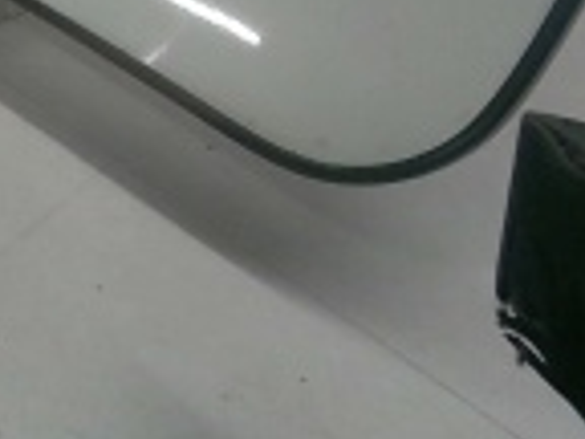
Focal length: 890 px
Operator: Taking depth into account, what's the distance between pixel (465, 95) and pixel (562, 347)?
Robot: 6.1 centimeters
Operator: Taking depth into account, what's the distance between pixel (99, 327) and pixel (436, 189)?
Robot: 7.9 centimeters
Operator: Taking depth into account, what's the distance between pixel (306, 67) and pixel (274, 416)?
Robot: 6.1 centimeters
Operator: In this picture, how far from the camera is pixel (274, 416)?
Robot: 16.0 centimeters
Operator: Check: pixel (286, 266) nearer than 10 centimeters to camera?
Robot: no
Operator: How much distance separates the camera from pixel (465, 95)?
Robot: 14.9 centimeters
